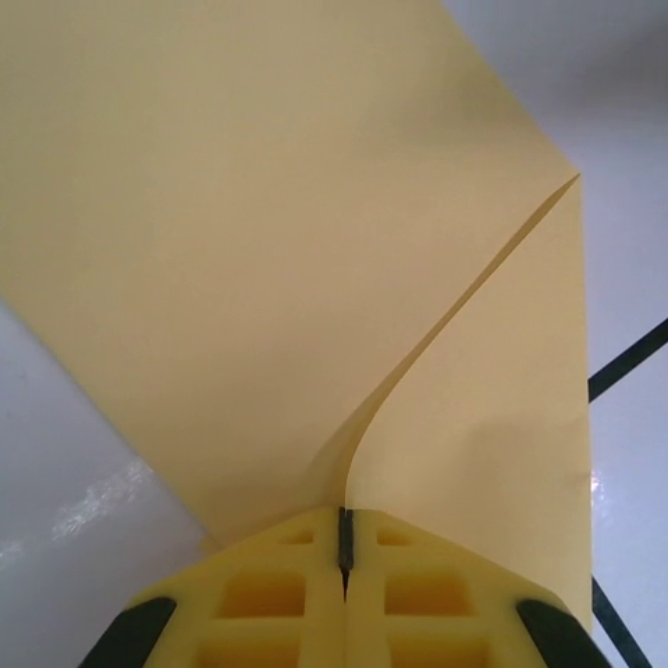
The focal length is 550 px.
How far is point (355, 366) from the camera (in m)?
0.10
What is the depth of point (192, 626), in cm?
5.9
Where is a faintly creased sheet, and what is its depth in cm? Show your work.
Pixel: (280, 221)
Edge pixels: (14, 310), (582, 310)
Size in pixels = 582 − 14 = 568 px
Physical size ≈ 10.3 cm
Depth = focal length × physical size / size in pixels = 550 × 10.3 / 568 = 10.0 cm
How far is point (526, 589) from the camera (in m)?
0.07
